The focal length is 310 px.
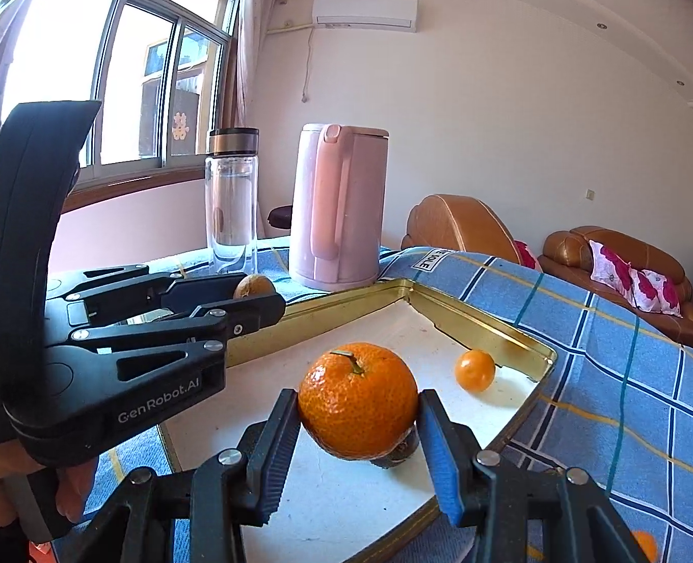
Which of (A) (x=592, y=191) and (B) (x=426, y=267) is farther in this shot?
(A) (x=592, y=191)

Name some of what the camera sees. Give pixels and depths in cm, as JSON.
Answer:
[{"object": "orange", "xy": [357, 406], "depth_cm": 9.5}]

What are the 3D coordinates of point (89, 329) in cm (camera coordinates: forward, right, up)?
(8.8, -9.7, -1.5)

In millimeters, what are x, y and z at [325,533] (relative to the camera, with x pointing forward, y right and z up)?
(122, -12, -128)

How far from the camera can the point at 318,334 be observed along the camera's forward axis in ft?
0.987

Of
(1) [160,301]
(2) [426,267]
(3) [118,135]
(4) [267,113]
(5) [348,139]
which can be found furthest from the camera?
(4) [267,113]

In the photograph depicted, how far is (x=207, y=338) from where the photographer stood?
11.5 cm

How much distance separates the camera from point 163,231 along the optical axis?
136.4cm

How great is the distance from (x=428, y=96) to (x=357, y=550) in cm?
257.7

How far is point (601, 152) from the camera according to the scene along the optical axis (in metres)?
1.909

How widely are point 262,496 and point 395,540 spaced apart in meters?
0.074

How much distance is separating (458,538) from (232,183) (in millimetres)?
383

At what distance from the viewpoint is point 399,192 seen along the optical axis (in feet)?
7.779

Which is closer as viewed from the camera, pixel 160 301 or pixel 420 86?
pixel 160 301

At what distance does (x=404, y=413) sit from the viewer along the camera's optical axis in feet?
0.325

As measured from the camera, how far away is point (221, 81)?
1732 millimetres

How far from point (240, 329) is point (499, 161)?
2573 mm

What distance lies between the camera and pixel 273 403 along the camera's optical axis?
216mm
